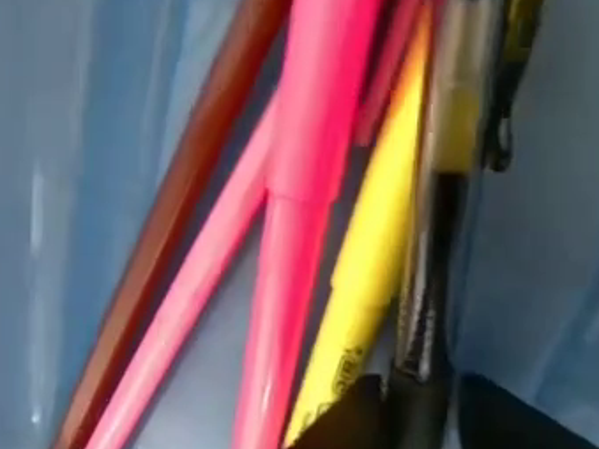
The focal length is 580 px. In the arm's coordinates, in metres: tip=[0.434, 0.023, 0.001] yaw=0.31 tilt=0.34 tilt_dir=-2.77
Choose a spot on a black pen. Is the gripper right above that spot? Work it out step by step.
Black pen: at (419, 356)
Spot straight below the gripper: (420, 394)
Gap right in the image ≈ 0.003 m
Gap up in the image ≈ 0.015 m
Image right, in the arm's axes = (cos(yaw), sin(yaw)) = (cos(0.31), sin(0.31)) = (0.952, 0.305)
Image up, in the arm's axes = (-sin(yaw), cos(yaw)) = (-0.305, 0.952)
Move = gap right * image right + gap up * image up = 0.003 * (0.952, 0.305) + 0.015 * (-0.305, 0.952) = (-0.002, 0.015) m
Target = tip + move = (0.434, 0.023) + (-0.002, 0.015) = (0.432, 0.038) m
Length of the move = sqrt((-0.002)^2 + 0.015^2) = 0.015 m
Lined up (within 0.02 m)? 0.015 < 0.02, so yes
